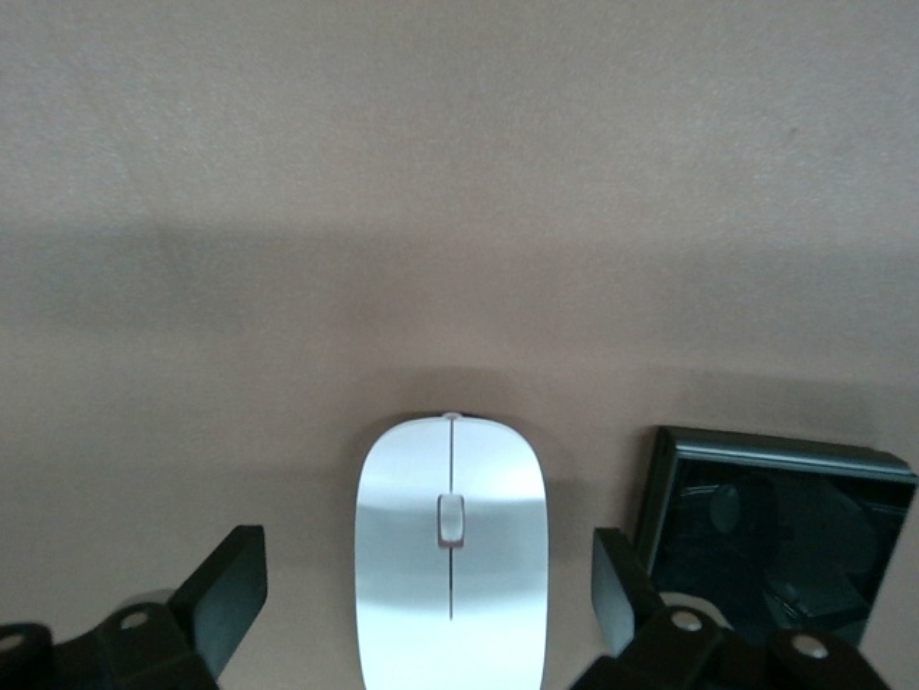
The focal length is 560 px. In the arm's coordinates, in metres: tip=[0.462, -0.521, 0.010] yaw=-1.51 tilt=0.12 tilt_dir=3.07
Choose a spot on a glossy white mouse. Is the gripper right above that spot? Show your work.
Glossy white mouse: pixel (453, 552)
Going straight down, the gripper lands at: (429, 561)
Gap right in the image: about 0.007 m
Gap up in the image: about 0.008 m
Image right, in the arm's axes = (cos(yaw), sin(yaw)) = (cos(-1.51), sin(-1.51)) = (0.061, -0.998)
Image up, in the arm's axes = (-sin(yaw), cos(yaw)) = (0.998, 0.061)
Move = gap right * image right + gap up * image up = 0.007 * (0.061, -0.998) + 0.008 * (0.998, 0.061) = (0.008, -0.006) m
Target = tip + move = (0.462, -0.521) + (0.008, -0.006) = (0.470, -0.527) m
Distance to move = sqrt(0.008^2 + (-0.006)^2) = 0.010 m
Lined up (within 0.02 m)? 0.010 < 0.02, so yes
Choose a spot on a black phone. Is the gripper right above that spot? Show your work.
Black phone: pixel (776, 531)
Going straight down, the gripper lands at: (429, 561)
Gap right in the image: about 0.102 m
Gap up in the image: about 0.009 m
Image right, in the arm's axes = (cos(yaw), sin(yaw)) = (cos(-1.51), sin(-1.51)) = (0.061, -0.998)
Image up, in the arm's axes = (-sin(yaw), cos(yaw)) = (0.998, 0.061)
Move = gap right * image right + gap up * image up = 0.102 * (0.061, -0.998) + 0.009 * (0.998, 0.061) = (0.015, -0.101) m
Target = tip + move = (0.462, -0.521) + (0.015, -0.101) = (0.477, -0.622) m
Distance to move = sqrt(0.015^2 + (-0.101)^2) = 0.102 m
Lined up (within 0.02 m)? 0.102 >= 0.02, so no
